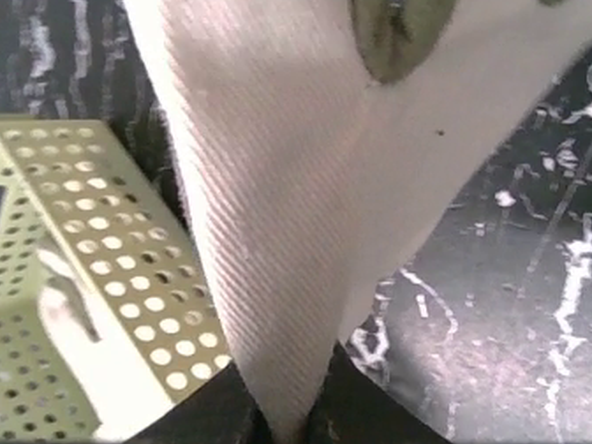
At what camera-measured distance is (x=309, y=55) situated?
3.16 inches

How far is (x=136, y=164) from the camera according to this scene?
43.8 centimetres

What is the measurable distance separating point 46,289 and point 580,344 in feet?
1.260

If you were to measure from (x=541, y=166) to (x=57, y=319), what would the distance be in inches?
14.47

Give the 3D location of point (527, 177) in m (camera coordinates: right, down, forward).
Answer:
(0.091, -0.018, 0.271)

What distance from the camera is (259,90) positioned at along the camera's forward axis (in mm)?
77

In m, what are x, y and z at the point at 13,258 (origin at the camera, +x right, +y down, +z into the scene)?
(-0.205, 0.026, 0.502)

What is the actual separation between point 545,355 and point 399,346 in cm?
7.2

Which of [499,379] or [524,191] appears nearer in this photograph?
[524,191]

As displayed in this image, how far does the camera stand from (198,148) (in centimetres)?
7.5

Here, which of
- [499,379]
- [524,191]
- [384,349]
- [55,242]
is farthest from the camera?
[55,242]

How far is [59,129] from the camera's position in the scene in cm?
41.8

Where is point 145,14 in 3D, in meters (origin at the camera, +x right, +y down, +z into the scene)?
(-0.015, -0.021, 0.071)

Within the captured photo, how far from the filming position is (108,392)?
0.459 m

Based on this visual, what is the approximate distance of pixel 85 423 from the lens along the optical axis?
1.628ft

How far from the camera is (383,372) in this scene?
33.6 cm

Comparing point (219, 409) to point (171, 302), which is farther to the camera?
point (171, 302)

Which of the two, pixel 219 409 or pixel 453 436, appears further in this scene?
pixel 453 436

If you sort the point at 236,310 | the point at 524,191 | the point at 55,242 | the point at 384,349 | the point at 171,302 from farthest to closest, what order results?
the point at 55,242, the point at 171,302, the point at 384,349, the point at 524,191, the point at 236,310

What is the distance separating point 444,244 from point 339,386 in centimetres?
21.2

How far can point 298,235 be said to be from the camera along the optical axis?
0.084 meters

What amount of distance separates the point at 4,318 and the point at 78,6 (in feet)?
0.786

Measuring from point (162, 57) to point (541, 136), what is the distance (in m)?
0.221
